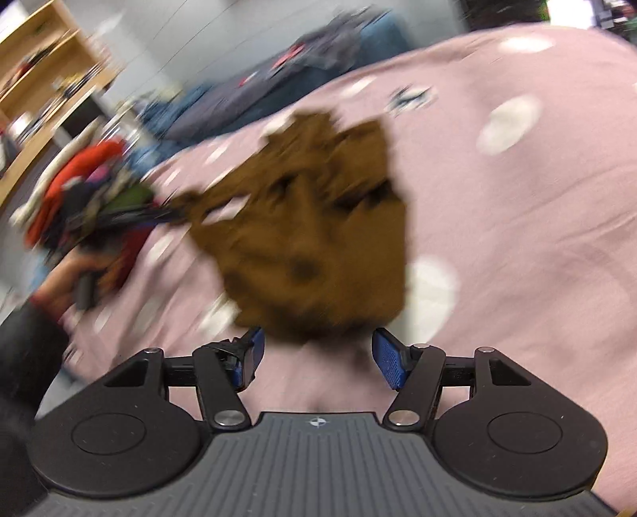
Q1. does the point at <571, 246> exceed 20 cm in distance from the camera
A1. No

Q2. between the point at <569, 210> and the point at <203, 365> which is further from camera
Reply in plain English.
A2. It would be the point at <569, 210>.

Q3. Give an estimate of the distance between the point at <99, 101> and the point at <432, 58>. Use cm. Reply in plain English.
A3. About 166 cm, straight-line.

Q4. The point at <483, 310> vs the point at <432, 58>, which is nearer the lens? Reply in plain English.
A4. The closer one is the point at <483, 310>.

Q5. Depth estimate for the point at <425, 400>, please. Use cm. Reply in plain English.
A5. Somewhere near 6 cm.

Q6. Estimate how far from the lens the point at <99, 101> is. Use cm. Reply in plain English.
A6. Its depth is about 112 cm.

